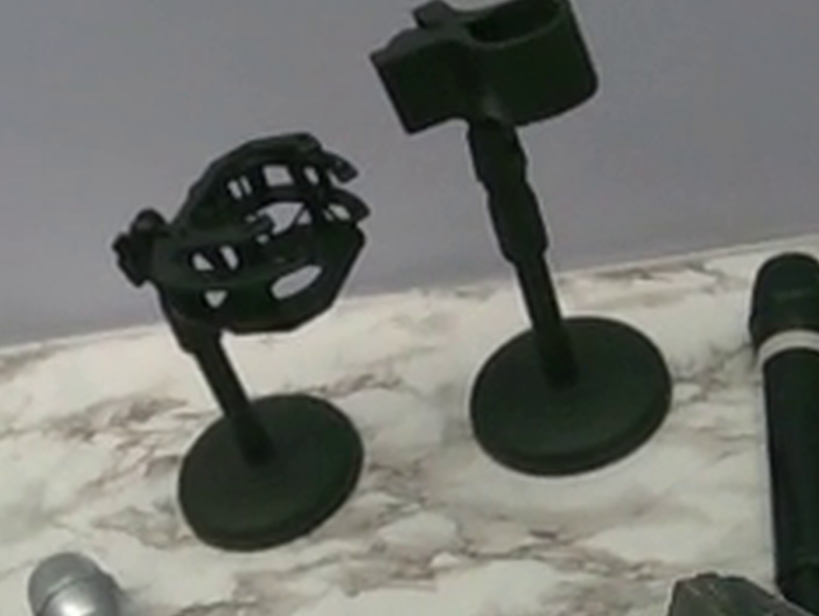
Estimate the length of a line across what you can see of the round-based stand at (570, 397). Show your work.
Real size: about 10.6 cm
Edge pixels: (475, 425), (667, 370)
Size in the image = sqrt((667 - 475)^2 + (425 - 370)^2) = 200 px
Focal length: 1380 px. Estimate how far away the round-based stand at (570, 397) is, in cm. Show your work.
Distance = focal length * real size / size in the image = 1380 * 10.6 / 200 = 73.1 cm
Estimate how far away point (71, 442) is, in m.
0.880
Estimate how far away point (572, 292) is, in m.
0.822
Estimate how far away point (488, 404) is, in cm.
75.8
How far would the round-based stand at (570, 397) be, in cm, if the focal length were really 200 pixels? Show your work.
Distance = focal length * real size / size in the image = 200 * 10.6 / 200 = 10.6 cm
